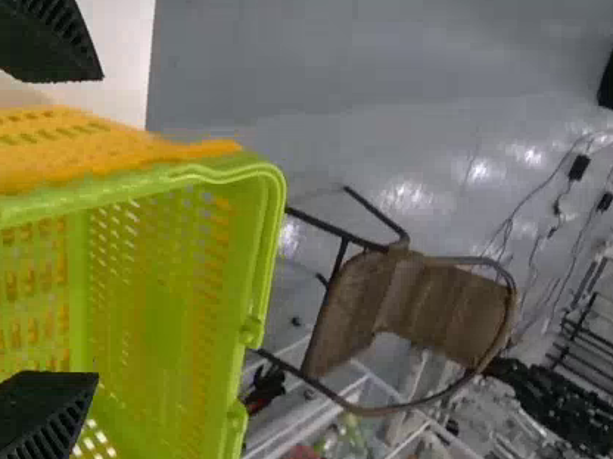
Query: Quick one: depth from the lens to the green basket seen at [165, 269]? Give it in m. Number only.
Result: 0.43
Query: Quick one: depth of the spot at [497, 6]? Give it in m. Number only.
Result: 2.37
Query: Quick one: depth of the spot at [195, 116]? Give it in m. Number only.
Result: 1.50
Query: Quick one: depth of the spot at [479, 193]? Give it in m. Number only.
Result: 3.16
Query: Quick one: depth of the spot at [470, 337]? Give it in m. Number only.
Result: 1.86
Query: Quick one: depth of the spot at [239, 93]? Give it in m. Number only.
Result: 1.57
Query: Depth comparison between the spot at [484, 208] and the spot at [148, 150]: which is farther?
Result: spot at [484, 208]
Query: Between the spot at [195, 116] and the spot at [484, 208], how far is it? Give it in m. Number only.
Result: 2.22
